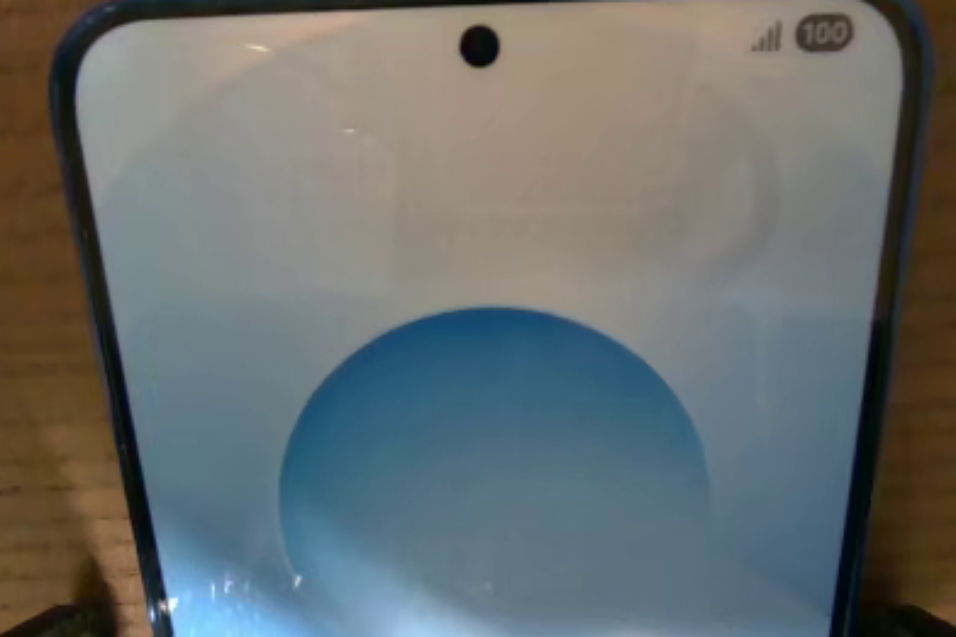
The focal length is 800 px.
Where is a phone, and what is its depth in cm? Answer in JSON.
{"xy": [496, 213], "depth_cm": 7.0}
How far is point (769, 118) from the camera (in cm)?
6.9
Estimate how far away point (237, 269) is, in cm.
7.2
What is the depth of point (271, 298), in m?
0.072
